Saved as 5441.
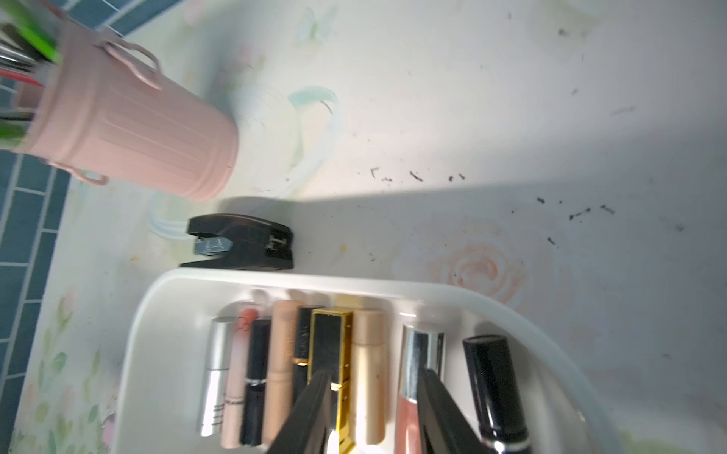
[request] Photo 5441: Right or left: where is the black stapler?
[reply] Left.
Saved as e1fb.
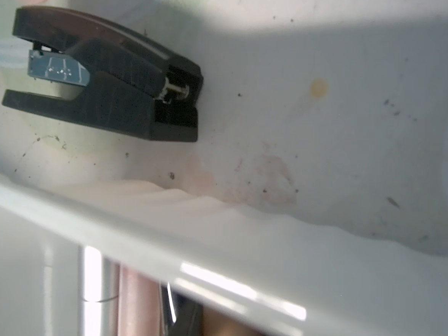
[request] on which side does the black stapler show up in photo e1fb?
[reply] Left.
